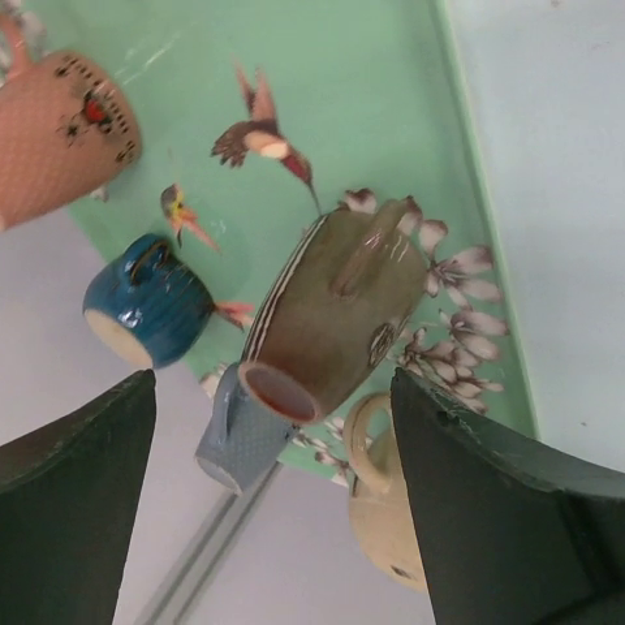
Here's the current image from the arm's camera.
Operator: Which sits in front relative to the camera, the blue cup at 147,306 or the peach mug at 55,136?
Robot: the peach mug
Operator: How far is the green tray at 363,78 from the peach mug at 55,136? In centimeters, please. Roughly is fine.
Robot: 15 centimeters
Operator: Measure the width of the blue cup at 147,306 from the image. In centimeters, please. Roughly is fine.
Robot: 9 centimeters
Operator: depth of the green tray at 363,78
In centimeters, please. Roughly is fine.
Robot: 19 centimeters
